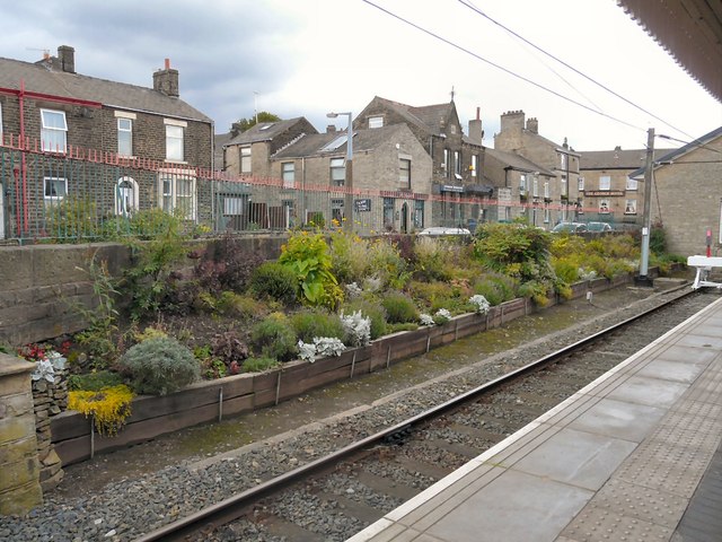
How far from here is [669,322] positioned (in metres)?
15.1

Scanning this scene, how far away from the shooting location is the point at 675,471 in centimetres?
521

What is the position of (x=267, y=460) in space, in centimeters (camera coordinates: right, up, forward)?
(-95, -192, 582)

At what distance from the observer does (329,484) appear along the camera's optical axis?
5.32 metres

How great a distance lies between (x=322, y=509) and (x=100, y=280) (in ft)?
15.3

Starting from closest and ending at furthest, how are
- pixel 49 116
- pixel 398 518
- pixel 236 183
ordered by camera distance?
pixel 398 518 < pixel 236 183 < pixel 49 116

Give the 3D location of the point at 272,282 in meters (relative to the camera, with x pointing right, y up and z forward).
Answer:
(-1.60, -0.21, 10.32)

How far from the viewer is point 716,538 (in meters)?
4.04

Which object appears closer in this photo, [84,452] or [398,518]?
[398,518]

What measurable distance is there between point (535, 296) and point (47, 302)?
12.4m

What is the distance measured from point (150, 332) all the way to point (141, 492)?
265 cm

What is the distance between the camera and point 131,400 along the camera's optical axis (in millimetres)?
6012

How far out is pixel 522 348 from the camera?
11688mm

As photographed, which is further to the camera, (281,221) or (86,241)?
(281,221)

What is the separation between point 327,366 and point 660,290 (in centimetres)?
1882

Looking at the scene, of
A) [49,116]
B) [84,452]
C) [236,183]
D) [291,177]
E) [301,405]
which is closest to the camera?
[84,452]

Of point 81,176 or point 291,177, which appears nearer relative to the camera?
point 81,176

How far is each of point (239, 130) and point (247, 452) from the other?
163ft

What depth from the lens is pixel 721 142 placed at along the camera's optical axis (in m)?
31.9

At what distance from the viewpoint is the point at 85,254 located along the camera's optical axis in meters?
7.73

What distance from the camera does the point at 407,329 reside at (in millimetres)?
10664

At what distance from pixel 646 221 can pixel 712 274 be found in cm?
887

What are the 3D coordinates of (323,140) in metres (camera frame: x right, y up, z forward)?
(-2.65, 9.14, 40.19)
